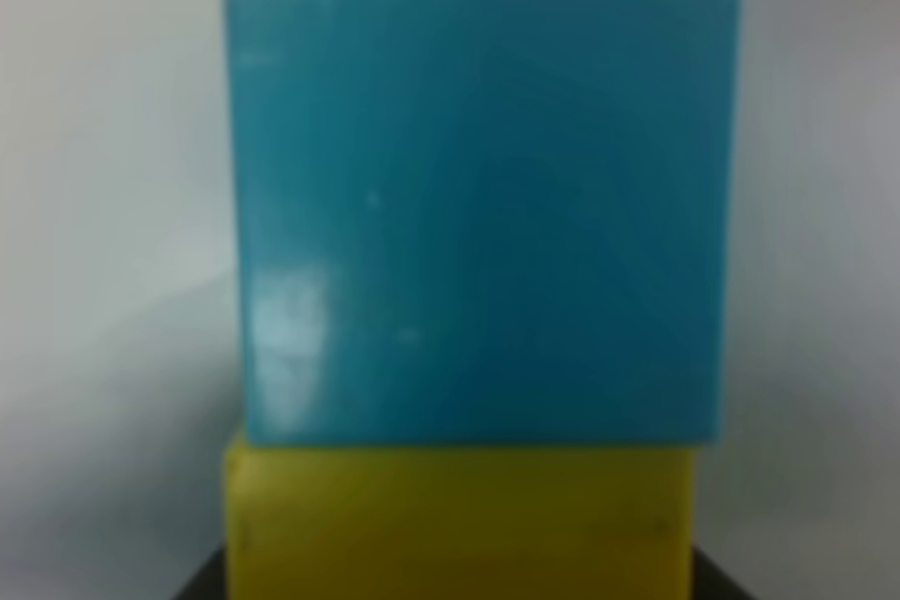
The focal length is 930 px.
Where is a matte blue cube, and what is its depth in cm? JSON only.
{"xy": [479, 187], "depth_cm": 8.2}
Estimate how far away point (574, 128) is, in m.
0.081
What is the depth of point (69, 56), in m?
0.115
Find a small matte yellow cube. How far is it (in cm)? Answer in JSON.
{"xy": [457, 574], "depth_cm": 9.0}
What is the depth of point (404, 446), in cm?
8.8
